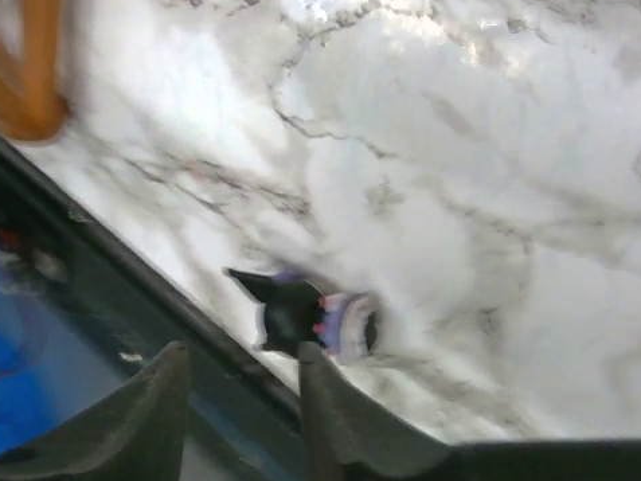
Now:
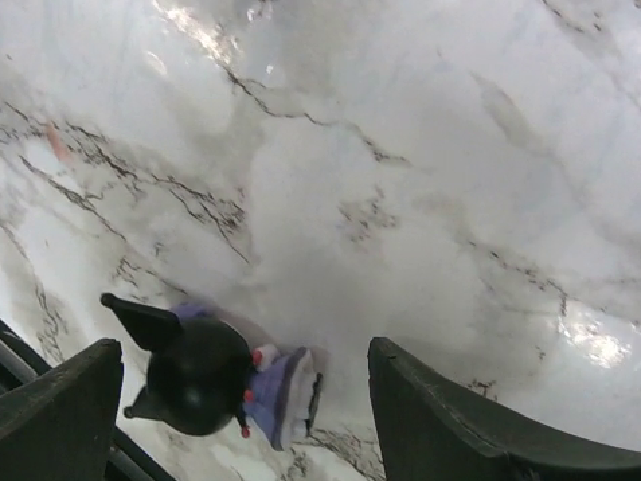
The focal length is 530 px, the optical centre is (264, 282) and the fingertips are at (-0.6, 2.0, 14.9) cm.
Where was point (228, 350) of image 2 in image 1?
[307, 300]
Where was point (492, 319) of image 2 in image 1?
[479, 261]
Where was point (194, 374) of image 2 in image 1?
[288, 317]
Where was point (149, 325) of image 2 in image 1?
[257, 287]
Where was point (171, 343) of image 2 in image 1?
[272, 298]
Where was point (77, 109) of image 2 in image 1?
[202, 150]
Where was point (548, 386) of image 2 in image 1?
[532, 307]
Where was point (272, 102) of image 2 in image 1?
[308, 129]
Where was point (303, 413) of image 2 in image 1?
[360, 338]
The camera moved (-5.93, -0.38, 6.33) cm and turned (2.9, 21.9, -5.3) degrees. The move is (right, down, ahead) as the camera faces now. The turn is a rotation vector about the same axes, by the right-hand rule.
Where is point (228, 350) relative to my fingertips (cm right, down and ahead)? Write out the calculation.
Match in image 1: (307, 300)
Lens distortion: small
Corrected for the turn = (307, 300) rotated by (-2.9, -21.9, 5.3) degrees = (96, 323)
Shift in x = 96 - 228 = -132 px
Pixels from centre = 96 - 264 = -168 px
Depth = (focal length · move right - pixels from centre · move ahead) / shift = (530 · (-5.93) - (-168) · 6.33) / (-132) = (-3142.9 - (-1063.44)) / (-132) = -2079.46 / (-132) = 15.8 cm
Right of the camera = (x - centre x) · depth / focal length = (228 - 264) · 15.8 / 530 = -1.1 cm
Down from the camera = (y - centre y) · depth / focal length = (350 - 282) · 15.8 / 530 = 2.0 cm
From the fingertips = (right, down, depth) - fingertips = (-1.1, 2.0, 15.8) - (-0.6, 2.0, 14.9) = (-0.5, 0.0, 0.9) cm
Is that point where the fingertips would close? maybe
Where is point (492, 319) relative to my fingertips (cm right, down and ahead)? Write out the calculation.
Match in image 1: (479, 261)
Lens distortion: small
Corrected for the turn = (479, 261) rotated by (-2.9, -21.9, 5.3) degrees = (266, 298)
Shift in x = 266 - 492 = -226 px
Pixels from centre = 266 - 264 = 2 px
Depth = (focal length · move right - pixels from centre · move ahead) / shift = (530 · (-5.93) - 2 · 6.33) / (-226) = (-3142.9 - 12.66) / (-226) = -3155.56 / (-226) = 14.0 cm
Right of the camera = (x - centre x) · depth / focal length = (492 - 264) · 14.0 / 530 = 6.0 cm
Down from the camera = (y - centre y) · depth / focal length = (319 - 282) · 14.0 / 530 = 1.0 cm
From the fingertips = (right, down, depth) - fingertips = (6.0, 1.0, 14.0) - (-0.6, 2.0, 14.9) = (6.6, -1.0, -0.9) cm
Is that point where the fingertips would close? no
